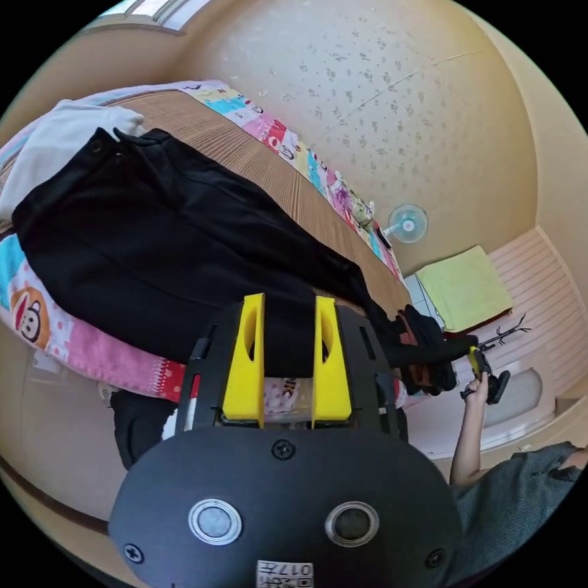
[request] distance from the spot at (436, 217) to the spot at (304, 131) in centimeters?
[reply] About 183 cm.
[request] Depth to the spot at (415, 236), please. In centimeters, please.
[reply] About 172 cm.
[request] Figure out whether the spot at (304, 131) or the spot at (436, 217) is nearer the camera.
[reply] The spot at (304, 131).
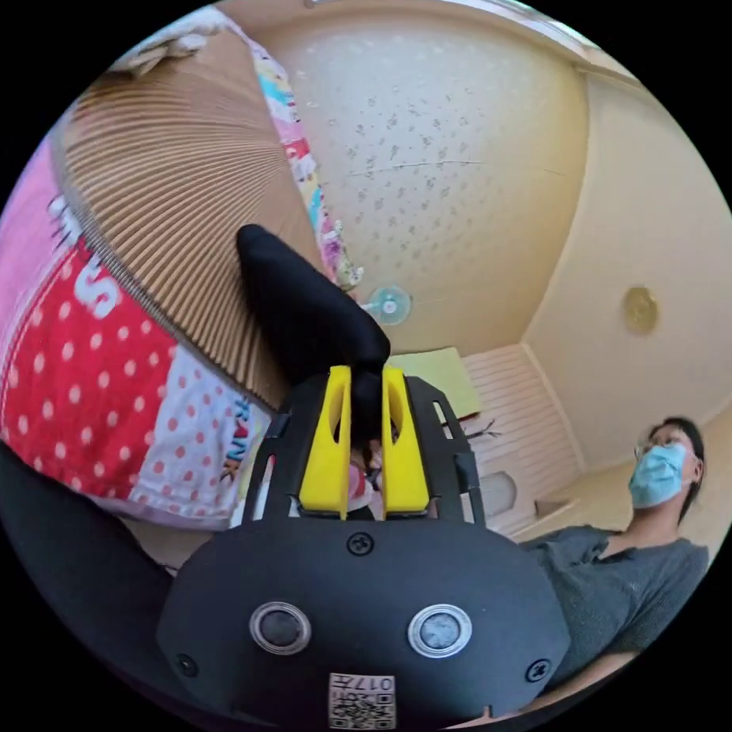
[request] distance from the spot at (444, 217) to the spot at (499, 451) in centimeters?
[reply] About 288 cm.
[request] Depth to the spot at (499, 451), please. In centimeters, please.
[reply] About 254 cm.
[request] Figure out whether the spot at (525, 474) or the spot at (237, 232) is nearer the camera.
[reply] The spot at (237, 232).
